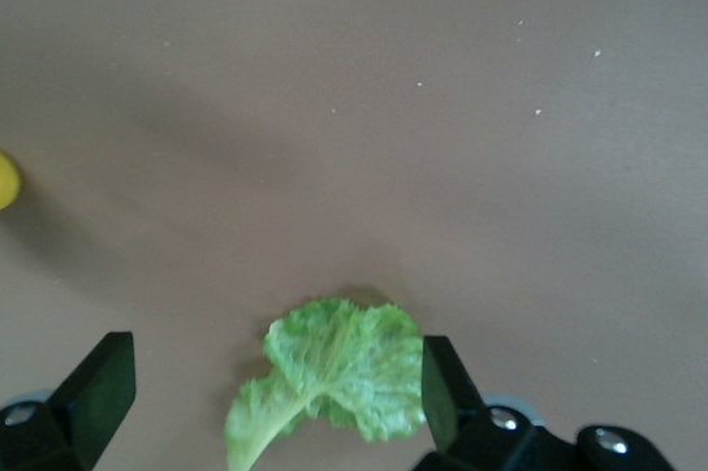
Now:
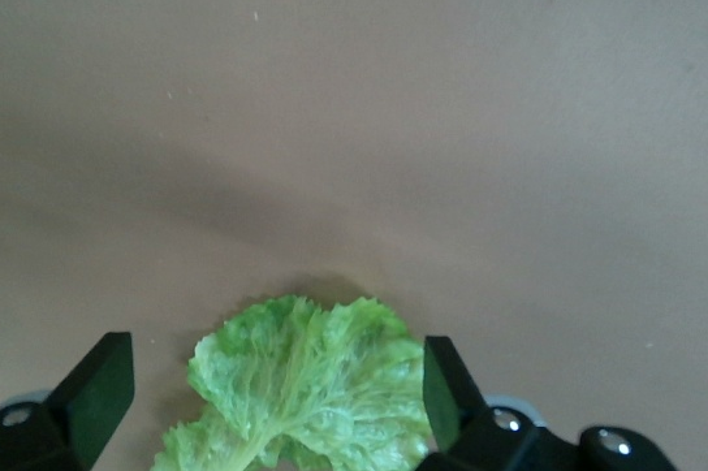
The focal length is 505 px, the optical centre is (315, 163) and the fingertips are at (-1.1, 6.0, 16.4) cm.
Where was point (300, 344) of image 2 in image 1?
[342, 332]
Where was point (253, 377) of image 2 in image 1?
[306, 352]
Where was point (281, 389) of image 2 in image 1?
[326, 362]
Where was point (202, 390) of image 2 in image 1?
[271, 357]
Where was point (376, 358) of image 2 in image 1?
[394, 347]
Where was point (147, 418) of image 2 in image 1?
[227, 375]
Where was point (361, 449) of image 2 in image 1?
[378, 412]
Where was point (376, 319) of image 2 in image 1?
[396, 320]
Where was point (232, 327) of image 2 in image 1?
[295, 316]
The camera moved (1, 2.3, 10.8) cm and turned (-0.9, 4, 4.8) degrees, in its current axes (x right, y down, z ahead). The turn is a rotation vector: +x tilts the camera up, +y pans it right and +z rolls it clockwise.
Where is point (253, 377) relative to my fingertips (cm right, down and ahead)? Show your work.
Match in image 1: (306, 352)
Lens distortion: small
Corrected for the turn = (306, 352) rotated by (0.9, -4, -4.8) degrees = (286, 345)
Disparity in x = 286 − 253 = 33 px
Pixels from centre = 286 − 315 = -29 px
Depth = (focal length × move right − pixels from centre × move ahead) / disparity = (505 × 1 − (-29) × 10.8) / 33 = (505 − (-313.2)) / 33 = 818.2 / 33 = 24.8 cm
Right of the camera = (x − centre x) × depth / focal length = (253 − 315) × 24.8 / 505 = -3.0 cm
Down from the camera = (y − centre y) × depth / focal length = (377 − 163) × 24.8 / 505 = 10.5 cm
From the fingertips = (right, down, depth) − fingertips = (-3.0, 10.5, 24.8) − (-1.1, 6.0, 16.4) = (-1.9, 4.5, 8.4) cm
Between the fingers? no
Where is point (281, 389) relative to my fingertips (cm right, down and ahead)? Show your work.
Match in image 1: (326, 362)
Lens distortion: small
Corrected for the turn = (326, 362) rotated by (0.9, -4, -4.8) degrees = (307, 353)
Disparity in y = 353 − 389 = -36 px
Pixels from centre = 353 − 163 = 190 px
Depth = (focal length × move down − pixels from centre × move ahead) / disparity = (505 × 2.3 − 190 × 10.8) / (-36) = (1161.5 − 2052) / (-36) = -890.5 / (-36) = 24.7 cm
Right of the camera = (x − centre x) × depth / focal length = (281 − 315) × 24.7 / 505 = -1.7 cm
Down from the camera = (y − centre y) × depth / focal length = (389 − 163) × 24.7 / 505 = 11.1 cm
From the fingertips = (right, down, depth) − fingertips = (-1.7, 11.1, 24.7) − (-1.1, 6.0, 16.4) = (-0.6, 5.1, 8.3) cm
Between the fingers? no
